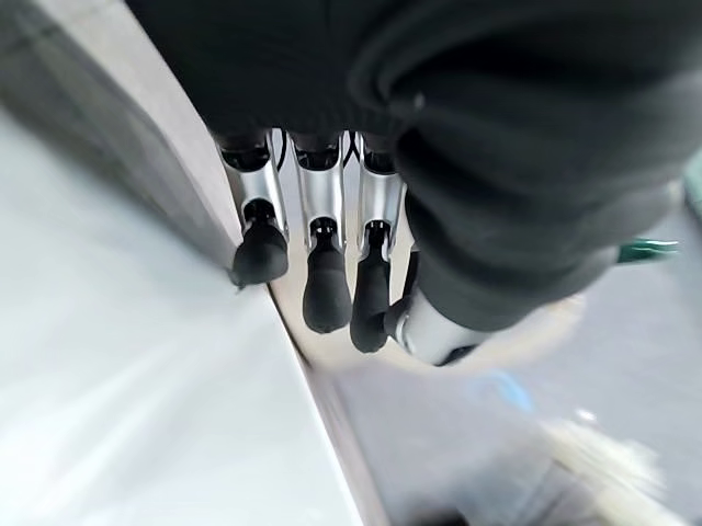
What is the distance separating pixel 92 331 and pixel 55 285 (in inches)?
0.58

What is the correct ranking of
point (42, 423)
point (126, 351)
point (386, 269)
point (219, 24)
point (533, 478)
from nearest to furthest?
point (219, 24)
point (42, 423)
point (126, 351)
point (386, 269)
point (533, 478)

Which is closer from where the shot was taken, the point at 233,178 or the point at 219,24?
the point at 219,24

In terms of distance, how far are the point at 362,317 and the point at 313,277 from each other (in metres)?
0.025

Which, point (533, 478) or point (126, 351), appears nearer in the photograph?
point (126, 351)

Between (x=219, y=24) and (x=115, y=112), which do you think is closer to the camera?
(x=219, y=24)

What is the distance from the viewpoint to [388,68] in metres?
0.053

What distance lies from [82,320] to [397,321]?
0.088m

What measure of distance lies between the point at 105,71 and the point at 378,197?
0.330 ft

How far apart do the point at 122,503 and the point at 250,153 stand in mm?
107

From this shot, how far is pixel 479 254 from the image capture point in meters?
0.067

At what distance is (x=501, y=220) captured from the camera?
0.194 ft

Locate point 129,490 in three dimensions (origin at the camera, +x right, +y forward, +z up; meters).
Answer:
(-0.060, 0.091, -0.054)

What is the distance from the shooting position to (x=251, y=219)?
0.130 meters

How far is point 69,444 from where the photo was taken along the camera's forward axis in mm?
81

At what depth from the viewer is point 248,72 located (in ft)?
0.207

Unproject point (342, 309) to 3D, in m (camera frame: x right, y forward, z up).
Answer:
(-0.006, 0.129, -0.009)

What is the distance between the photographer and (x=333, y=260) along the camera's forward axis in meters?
0.140

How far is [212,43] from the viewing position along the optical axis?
5.7 cm

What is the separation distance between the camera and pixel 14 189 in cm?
8.7

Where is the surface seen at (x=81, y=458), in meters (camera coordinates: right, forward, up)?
(-0.067, 0.082, -0.042)

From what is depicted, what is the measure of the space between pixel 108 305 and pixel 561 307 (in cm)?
27.7

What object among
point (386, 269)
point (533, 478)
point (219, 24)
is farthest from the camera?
point (533, 478)
